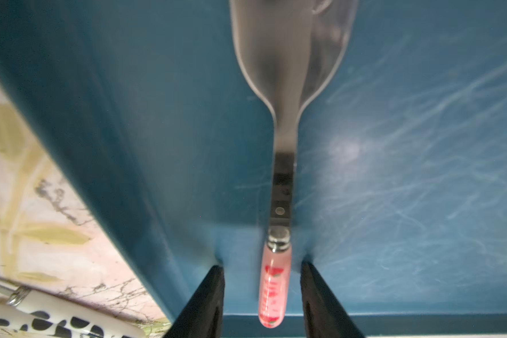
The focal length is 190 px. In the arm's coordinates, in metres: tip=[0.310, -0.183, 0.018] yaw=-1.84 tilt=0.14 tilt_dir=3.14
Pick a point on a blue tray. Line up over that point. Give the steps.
Blue tray: at (417, 199)
Where the gripper would land: (262, 276)
Gap right in the picture ≈ 0.054 m
Gap up in the picture ≈ 0.048 m
Picture right, in the arm's axes = (cos(yaw), sin(yaw)) = (cos(-1.84), sin(-1.84)) = (-0.266, -0.964)
Picture up, in the arm's axes = (-sin(yaw), cos(yaw)) = (0.964, -0.266)
Move = gap right × picture right + gap up × picture up = 0.054 × (-0.266, -0.964) + 0.048 × (0.964, -0.266) = (0.032, -0.065) m
Goal = tip + move = (0.310, -0.183) + (0.032, -0.065) = (0.342, -0.248) m
Distance to move = √(0.032² + (-0.065)²) = 0.072 m
Lined up before moving (within 0.02 m)? 0.072 ≥ 0.02, so no
